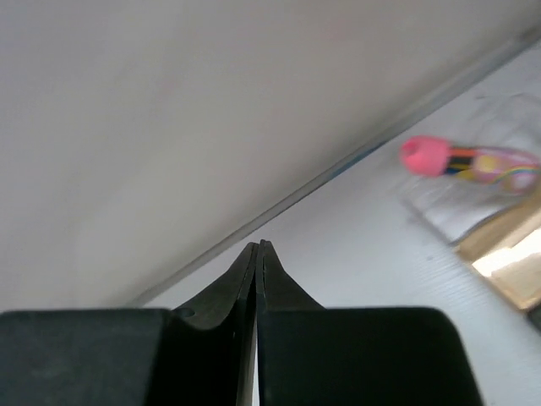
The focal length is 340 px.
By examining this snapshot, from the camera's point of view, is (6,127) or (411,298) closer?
(6,127)

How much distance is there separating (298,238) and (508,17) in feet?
1.243

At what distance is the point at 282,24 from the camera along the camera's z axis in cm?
30.5

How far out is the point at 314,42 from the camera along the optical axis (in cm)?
33.0

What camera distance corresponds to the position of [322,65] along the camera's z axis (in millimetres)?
357

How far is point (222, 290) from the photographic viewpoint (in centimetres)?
9.0

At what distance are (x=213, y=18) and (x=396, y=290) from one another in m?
0.358

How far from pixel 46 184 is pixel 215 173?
20.0 cm

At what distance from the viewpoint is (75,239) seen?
49.0cm

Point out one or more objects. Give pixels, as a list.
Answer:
- clear pink-topped jar (427, 156)

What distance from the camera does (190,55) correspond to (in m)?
0.303

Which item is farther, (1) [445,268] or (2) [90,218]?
(2) [90,218]

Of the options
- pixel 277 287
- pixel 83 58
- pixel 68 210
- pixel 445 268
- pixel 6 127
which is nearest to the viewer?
pixel 277 287

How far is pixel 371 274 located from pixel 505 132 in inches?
9.21

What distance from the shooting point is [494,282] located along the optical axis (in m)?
0.316

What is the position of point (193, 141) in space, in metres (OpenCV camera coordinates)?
(-0.093, -0.076, 0.396)

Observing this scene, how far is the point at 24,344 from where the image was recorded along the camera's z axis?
3.2 centimetres

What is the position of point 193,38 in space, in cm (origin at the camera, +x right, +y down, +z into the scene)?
(-6.8, -14.6, 29.0)
